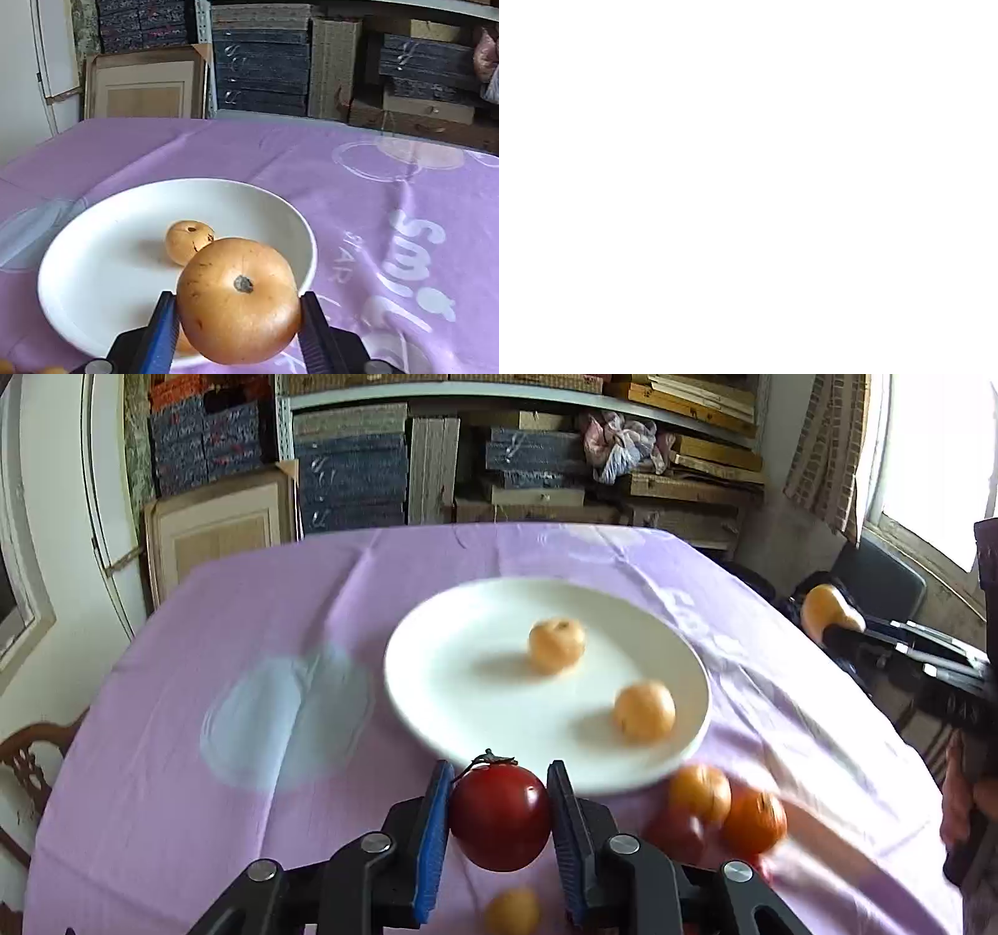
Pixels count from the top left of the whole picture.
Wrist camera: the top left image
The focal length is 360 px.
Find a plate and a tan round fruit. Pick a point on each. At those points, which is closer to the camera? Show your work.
Plate: pixel (101, 271), depth ≈ 33.9 cm
Tan round fruit: pixel (237, 301), depth ≈ 10.8 cm
Depths: 10.8 < 33.9
Closer: tan round fruit
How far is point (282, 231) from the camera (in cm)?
35.4
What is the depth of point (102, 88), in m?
1.523
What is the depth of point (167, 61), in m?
1.378
